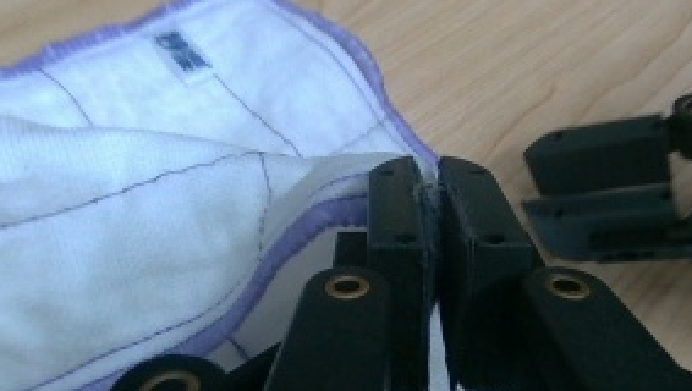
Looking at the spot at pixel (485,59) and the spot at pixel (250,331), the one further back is the spot at pixel (485,59).
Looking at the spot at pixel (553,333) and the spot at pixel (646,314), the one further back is the spot at pixel (646,314).
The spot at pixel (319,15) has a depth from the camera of 203 mm.
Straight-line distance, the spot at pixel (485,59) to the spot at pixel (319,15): 71 mm.
